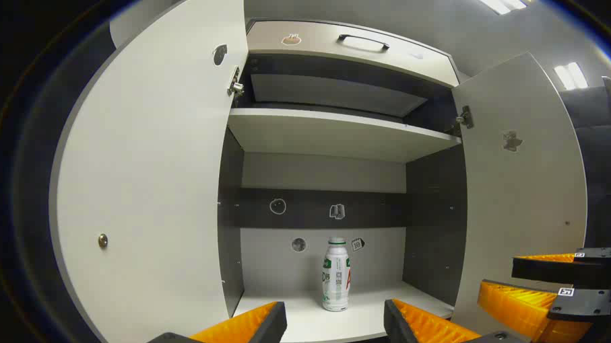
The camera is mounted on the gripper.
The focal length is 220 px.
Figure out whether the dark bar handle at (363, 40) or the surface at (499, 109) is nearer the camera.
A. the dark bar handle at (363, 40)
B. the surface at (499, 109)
B
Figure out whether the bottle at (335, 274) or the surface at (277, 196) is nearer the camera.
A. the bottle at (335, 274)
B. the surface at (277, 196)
A
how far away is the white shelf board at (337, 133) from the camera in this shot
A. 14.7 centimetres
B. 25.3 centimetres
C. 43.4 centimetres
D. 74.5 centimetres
C
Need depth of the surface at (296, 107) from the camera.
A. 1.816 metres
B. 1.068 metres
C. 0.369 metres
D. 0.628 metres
D
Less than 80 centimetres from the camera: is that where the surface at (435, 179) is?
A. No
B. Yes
B
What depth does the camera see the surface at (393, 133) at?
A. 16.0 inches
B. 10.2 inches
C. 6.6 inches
A
